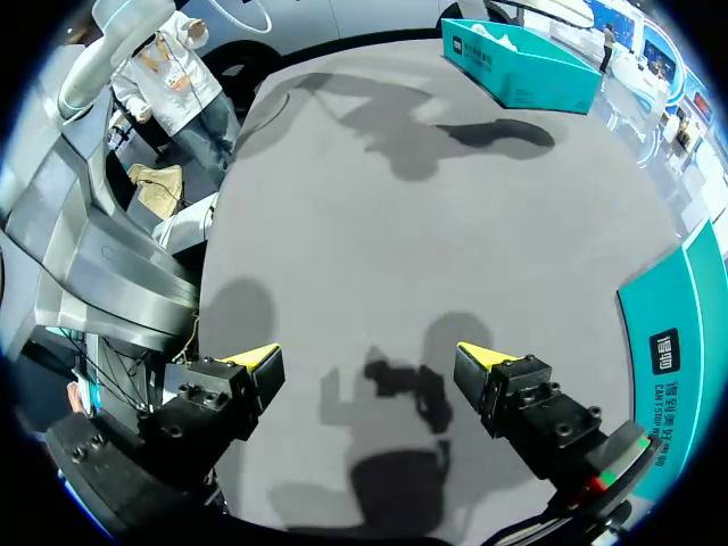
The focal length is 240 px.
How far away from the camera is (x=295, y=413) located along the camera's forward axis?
226 millimetres

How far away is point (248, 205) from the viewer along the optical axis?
1.210 feet

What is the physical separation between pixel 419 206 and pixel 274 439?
34.8cm

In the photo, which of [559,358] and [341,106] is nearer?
[559,358]

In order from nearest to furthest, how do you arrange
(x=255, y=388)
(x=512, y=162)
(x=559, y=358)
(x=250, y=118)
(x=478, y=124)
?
1. (x=255, y=388)
2. (x=559, y=358)
3. (x=512, y=162)
4. (x=478, y=124)
5. (x=250, y=118)

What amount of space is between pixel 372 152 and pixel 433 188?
12.3 cm

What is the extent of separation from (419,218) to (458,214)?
53 millimetres

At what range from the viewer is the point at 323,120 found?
0.43 m

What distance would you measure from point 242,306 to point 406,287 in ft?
0.71

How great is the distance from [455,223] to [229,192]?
0.41 metres

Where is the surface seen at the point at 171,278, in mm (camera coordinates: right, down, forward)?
(-543, 44, 495)

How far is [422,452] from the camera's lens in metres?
0.19

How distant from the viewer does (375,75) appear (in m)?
0.50

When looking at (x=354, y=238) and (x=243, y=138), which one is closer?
(x=354, y=238)

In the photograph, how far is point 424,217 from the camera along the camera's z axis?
0.975 ft

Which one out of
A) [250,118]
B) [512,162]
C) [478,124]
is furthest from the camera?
[250,118]

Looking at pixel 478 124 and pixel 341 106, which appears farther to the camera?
pixel 341 106

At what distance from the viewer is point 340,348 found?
0.823ft

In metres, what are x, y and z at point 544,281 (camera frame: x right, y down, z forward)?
(0.210, 0.024, 0.234)

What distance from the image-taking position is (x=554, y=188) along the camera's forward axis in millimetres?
279

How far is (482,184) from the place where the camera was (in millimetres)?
302

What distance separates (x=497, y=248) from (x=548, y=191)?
0.484ft

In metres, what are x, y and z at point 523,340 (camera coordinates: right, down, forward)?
(0.169, 0.086, 0.215)
